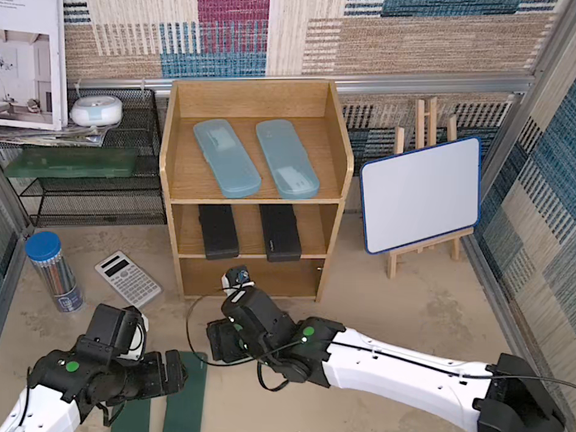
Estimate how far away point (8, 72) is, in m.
0.810
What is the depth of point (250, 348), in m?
0.689
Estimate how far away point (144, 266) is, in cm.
112.3
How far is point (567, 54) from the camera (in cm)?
89.4
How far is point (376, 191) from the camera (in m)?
0.994
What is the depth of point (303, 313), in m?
1.044
